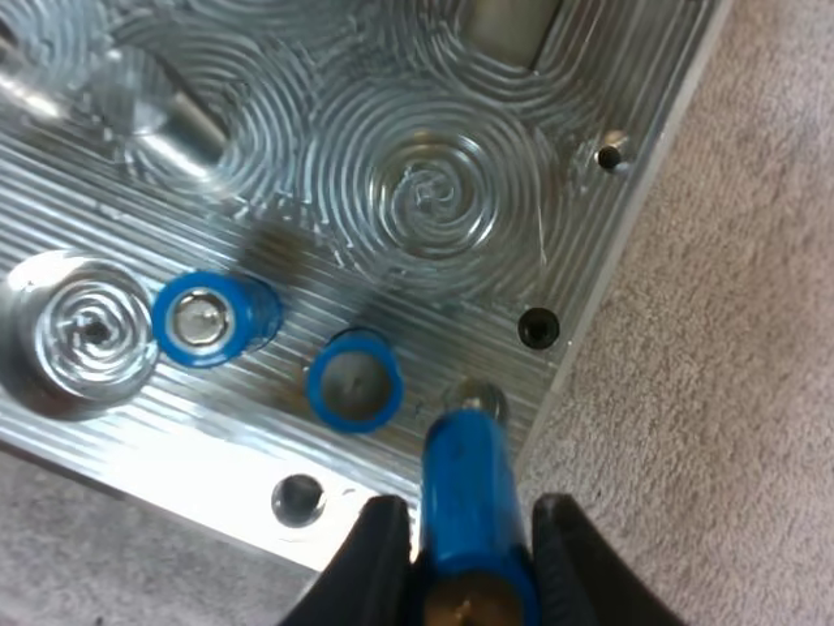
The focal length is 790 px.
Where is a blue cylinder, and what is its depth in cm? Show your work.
Pixel: (210, 316)
Edges: (216, 273), (216, 364)
Apparent size = 364 - 273 = 91 px
True size ≈ 1.7 cm
Distance = focal length · true size / apparent size = 790 · 1.7 / 91 = 14.8 cm
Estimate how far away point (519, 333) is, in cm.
19.6
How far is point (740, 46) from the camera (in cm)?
25.0
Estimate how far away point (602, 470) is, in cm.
25.3
